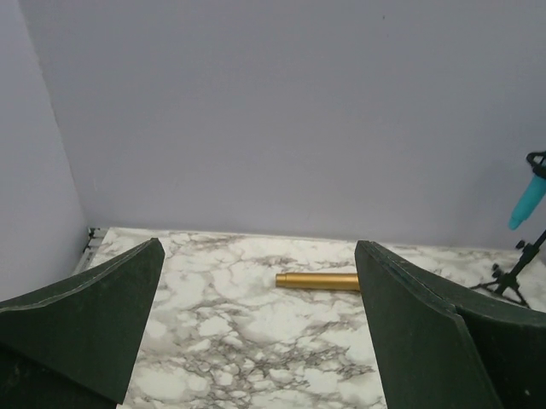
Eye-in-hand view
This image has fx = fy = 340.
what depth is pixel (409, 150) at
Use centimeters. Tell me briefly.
Pixel (409, 150) sits about 71 cm away.

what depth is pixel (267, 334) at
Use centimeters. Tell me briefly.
Pixel (267, 334) sits about 61 cm away.

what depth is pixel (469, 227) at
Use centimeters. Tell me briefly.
Pixel (469, 227) sits about 85 cm away.

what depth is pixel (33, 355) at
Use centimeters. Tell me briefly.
Pixel (33, 355) sits about 7 cm away.

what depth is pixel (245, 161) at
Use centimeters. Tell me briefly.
Pixel (245, 161) sits about 70 cm away.

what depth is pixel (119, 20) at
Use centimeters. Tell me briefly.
Pixel (119, 20) sits about 54 cm away.

